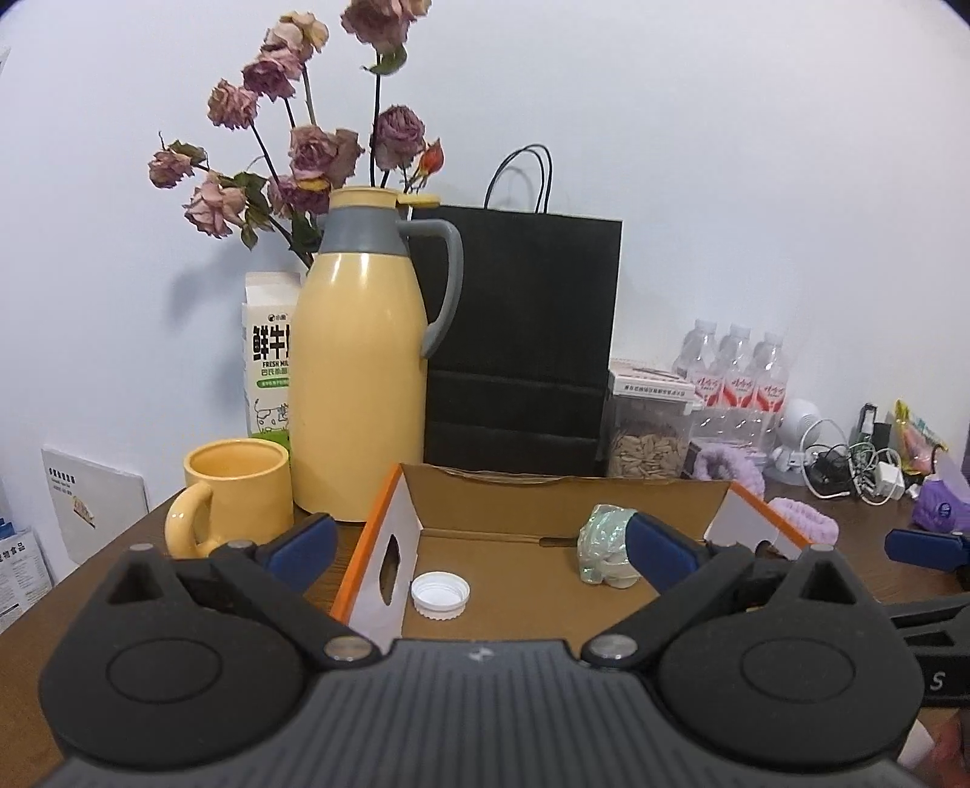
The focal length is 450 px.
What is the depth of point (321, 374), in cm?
38.2
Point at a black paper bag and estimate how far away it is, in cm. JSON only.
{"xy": [516, 376], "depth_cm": 53.5}
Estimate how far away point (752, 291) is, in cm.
59.5
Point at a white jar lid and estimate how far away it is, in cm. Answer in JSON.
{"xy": [439, 594], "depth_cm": 29.9}
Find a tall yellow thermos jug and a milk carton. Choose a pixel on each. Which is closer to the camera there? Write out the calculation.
Tall yellow thermos jug: pixel (362, 337), depth ≈ 37.8 cm
Milk carton: pixel (271, 294), depth ≈ 47.3 cm
Compare the depths: 37.8 < 47.3
Closer: tall yellow thermos jug
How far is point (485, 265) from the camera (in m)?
0.516
